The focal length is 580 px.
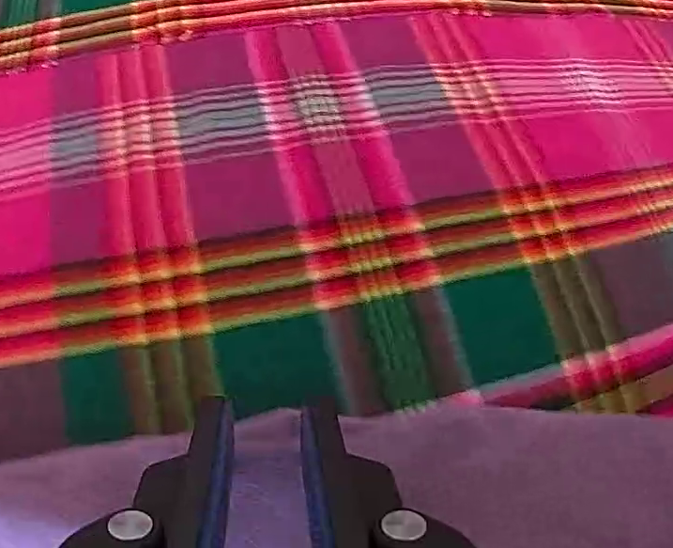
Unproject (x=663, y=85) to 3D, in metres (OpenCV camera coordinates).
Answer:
(0.179, -0.099, 0.266)

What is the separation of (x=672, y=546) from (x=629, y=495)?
0.03 meters

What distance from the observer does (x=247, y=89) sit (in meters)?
0.22

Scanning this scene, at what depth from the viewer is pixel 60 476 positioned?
0.433 feet

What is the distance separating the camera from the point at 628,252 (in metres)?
0.21

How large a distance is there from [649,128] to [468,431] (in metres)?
0.18

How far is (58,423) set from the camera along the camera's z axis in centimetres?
15.6

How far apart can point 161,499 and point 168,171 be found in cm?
13.7

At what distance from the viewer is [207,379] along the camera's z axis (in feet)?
0.56

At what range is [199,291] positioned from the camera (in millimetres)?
181

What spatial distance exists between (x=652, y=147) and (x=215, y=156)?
198 mm

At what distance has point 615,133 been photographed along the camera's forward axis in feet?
0.79

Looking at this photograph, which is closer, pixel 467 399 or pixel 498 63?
pixel 467 399

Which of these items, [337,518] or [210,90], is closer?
[337,518]

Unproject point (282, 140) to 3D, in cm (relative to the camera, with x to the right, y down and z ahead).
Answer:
(-1.9, -4.9, 21.1)

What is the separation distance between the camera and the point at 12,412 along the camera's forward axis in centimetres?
15.5

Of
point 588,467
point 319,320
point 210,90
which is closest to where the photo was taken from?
point 588,467

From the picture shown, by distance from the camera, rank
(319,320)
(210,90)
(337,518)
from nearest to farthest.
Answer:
(337,518)
(319,320)
(210,90)

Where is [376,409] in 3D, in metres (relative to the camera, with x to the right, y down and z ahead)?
(0.013, 0.041, 0.173)

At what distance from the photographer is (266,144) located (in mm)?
209

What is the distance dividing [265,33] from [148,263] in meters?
0.12

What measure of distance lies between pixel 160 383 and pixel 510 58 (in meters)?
0.21

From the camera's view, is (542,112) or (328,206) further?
(542,112)
